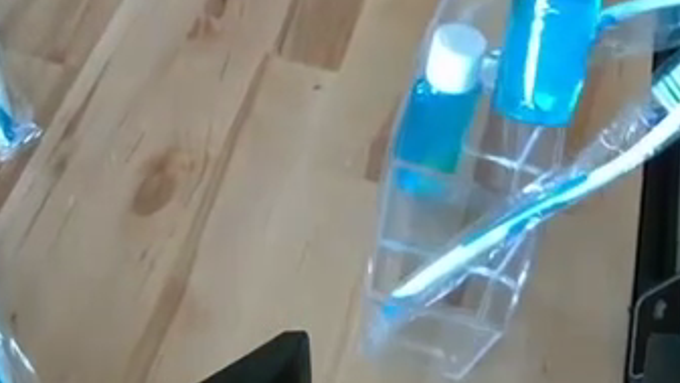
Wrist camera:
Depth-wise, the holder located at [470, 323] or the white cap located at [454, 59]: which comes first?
Looks like the white cap.
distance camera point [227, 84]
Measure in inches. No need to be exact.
Maybe 15 inches.
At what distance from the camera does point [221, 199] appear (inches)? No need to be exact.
About 14 inches.
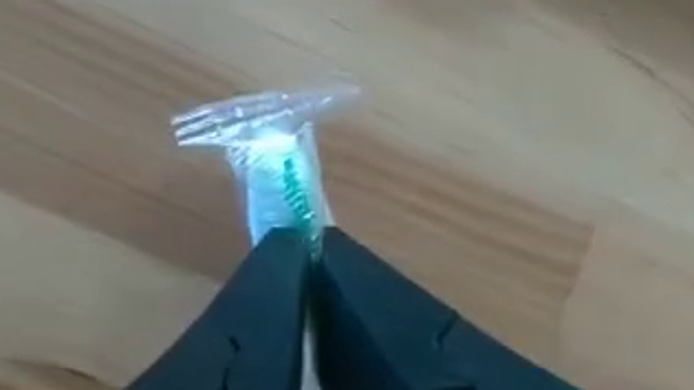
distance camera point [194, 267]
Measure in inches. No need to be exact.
Maybe 5 inches.
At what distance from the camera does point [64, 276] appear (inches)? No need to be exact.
About 4 inches.
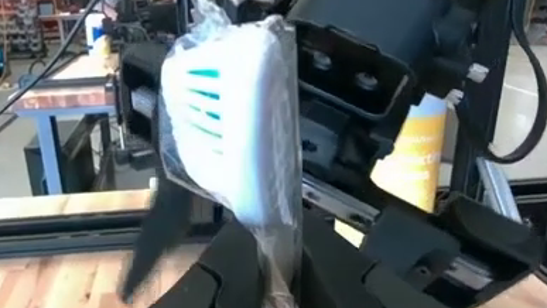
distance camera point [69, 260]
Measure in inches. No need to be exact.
Maybe 22 inches.
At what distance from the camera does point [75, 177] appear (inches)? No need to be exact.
About 72 inches.
